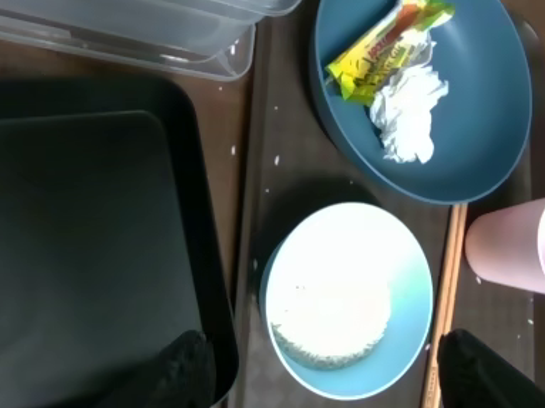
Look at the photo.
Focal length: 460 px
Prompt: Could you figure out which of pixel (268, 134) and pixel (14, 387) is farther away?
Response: pixel (268, 134)

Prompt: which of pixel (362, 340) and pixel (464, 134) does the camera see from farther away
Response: pixel (464, 134)

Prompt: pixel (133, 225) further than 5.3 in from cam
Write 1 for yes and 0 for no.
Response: 1

